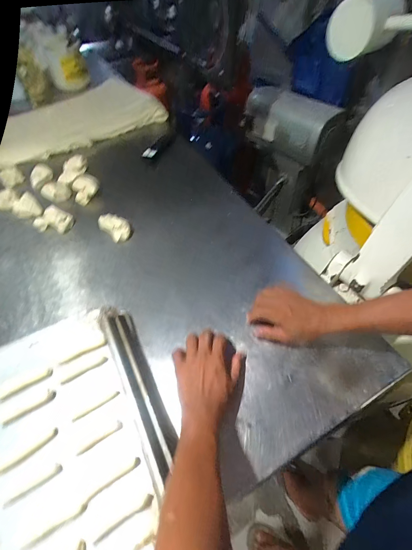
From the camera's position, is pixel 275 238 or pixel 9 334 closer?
pixel 9 334

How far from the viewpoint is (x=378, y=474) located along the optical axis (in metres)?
0.529

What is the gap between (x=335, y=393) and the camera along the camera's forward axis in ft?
1.520

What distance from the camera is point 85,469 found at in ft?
1.141

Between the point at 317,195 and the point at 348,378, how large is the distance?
44.83 inches

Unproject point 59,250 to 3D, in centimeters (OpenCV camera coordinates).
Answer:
(-34.4, -5.6, 64.9)

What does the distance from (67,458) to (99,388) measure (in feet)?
0.289

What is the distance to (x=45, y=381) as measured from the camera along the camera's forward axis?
41.2 cm

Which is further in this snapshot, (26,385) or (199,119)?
(199,119)

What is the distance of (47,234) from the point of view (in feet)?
2.227

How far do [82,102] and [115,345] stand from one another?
124.4cm

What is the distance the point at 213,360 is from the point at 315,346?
198mm

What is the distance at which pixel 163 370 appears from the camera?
49.4cm

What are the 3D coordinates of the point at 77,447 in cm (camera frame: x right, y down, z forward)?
(-17.0, 22.7, 36.4)

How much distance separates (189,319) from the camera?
0.547m

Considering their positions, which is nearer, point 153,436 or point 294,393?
point 153,436

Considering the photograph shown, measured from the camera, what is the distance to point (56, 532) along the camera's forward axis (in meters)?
0.311

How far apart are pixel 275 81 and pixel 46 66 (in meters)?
0.919

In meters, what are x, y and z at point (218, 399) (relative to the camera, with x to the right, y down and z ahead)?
(0.019, 0.181, 0.403)

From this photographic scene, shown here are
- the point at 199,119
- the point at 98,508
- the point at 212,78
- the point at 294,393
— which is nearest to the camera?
the point at 98,508

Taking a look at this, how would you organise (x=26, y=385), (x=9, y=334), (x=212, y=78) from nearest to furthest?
(x=26, y=385)
(x=9, y=334)
(x=212, y=78)

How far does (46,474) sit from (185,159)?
0.751 meters

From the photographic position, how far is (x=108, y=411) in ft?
1.270
